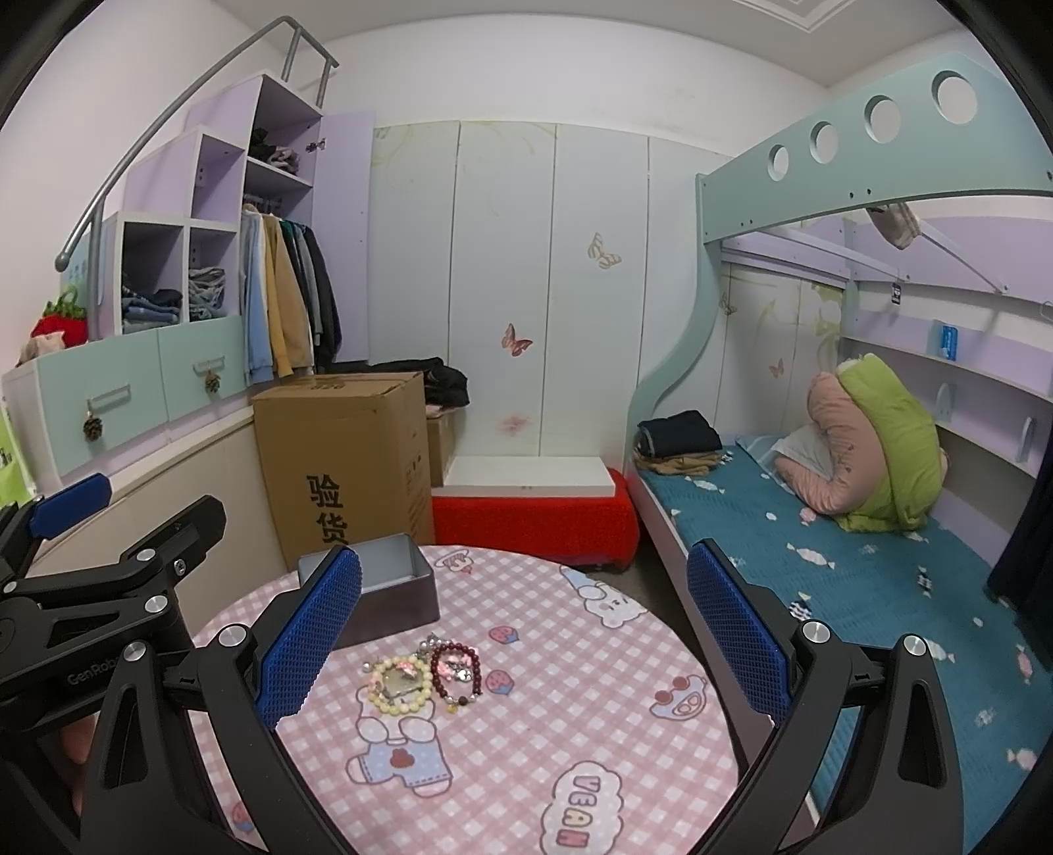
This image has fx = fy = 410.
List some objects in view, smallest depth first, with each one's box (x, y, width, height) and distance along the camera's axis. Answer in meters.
- beaded bracelet: [368, 654, 68, 62], 0.301 m
- gray open box: [297, 534, 143, 115], 0.385 m
- black folded clothing: [248, 128, 29, 34], 0.965 m
- brown cardboard box: [253, 374, 181, 194], 1.008 m
- pink pillow: [775, 372, 111, 144], 1.014 m
- hanging yellow jacket: [261, 216, 32, 162], 1.098 m
- hanging yellow jacket: [263, 215, 50, 162], 1.125 m
- brown cardboard box: [427, 412, 28, 75], 1.439 m
- black folded clothing: [327, 357, 142, 51], 1.454 m
- red cloth: [432, 470, 208, 98], 1.490 m
- black folded clothing: [636, 410, 87, 49], 1.499 m
- white flat box: [432, 456, 183, 42], 1.569 m

